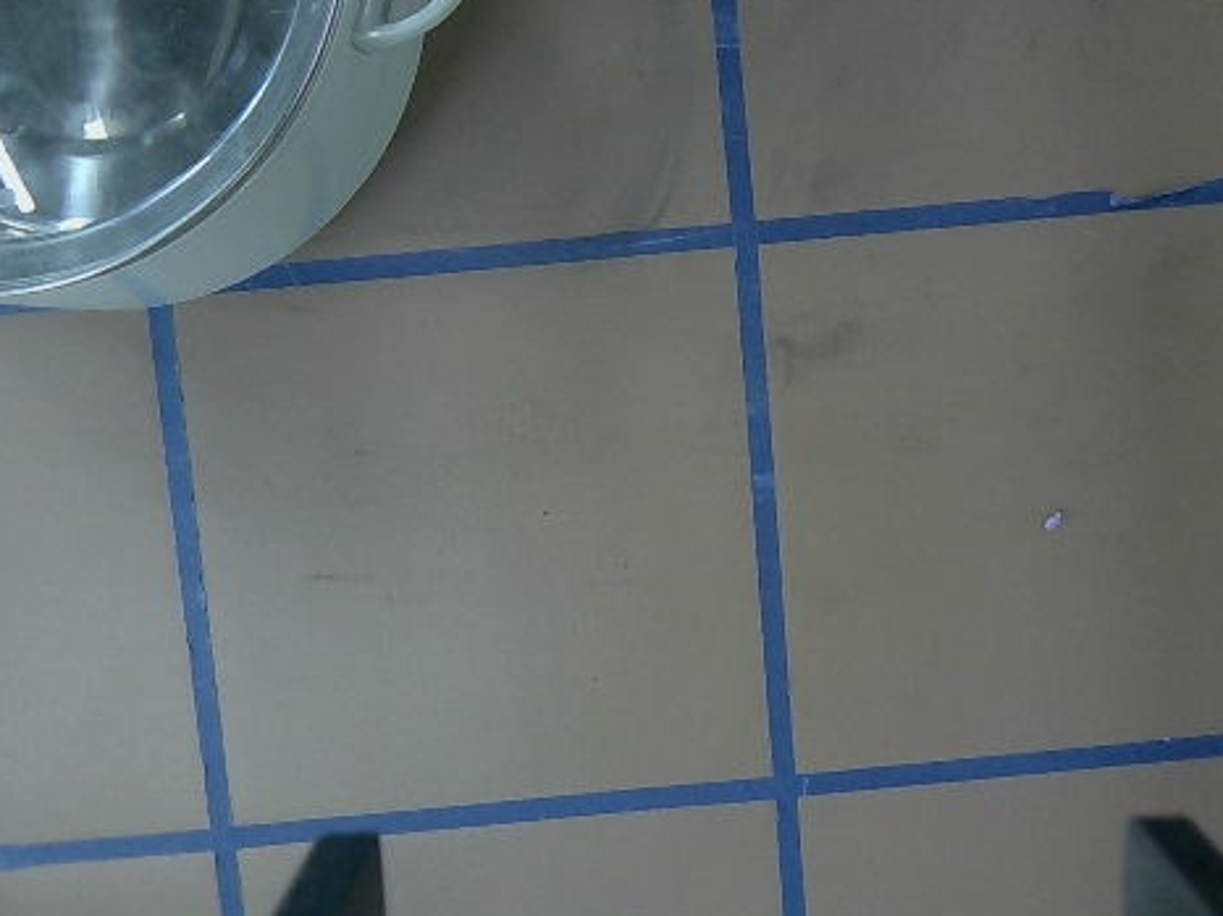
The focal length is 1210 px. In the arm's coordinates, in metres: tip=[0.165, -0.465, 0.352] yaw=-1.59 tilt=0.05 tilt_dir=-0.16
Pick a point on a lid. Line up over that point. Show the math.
Lid: pixel (27, 114)
Spot straight below the gripper: (680, 502)
Offset right in the image ~ -0.237 m
Offset up in the image ~ 0.153 m
Image right, in the arm's axes = (cos(yaw), sin(yaw)) = (cos(-1.59), sin(-1.59)) = (-0.019, -1.000)
Image up, in the arm's axes = (-sin(yaw), cos(yaw)) = (1.000, -0.019)
Move = offset right * image right + offset up * image up = -0.237 * (-0.019, -1.000) + 0.153 * (1.000, -0.019) = (0.158, 0.234) m
Goal = tip + move = (0.165, -0.465) + (0.158, 0.234) = (0.323, -0.231) m
Length of the move = sqrt(0.158**2 + 0.234**2) = 0.282 m
Lined up to begin with (within 0.02 m)? 0.282 >= 0.02, so no
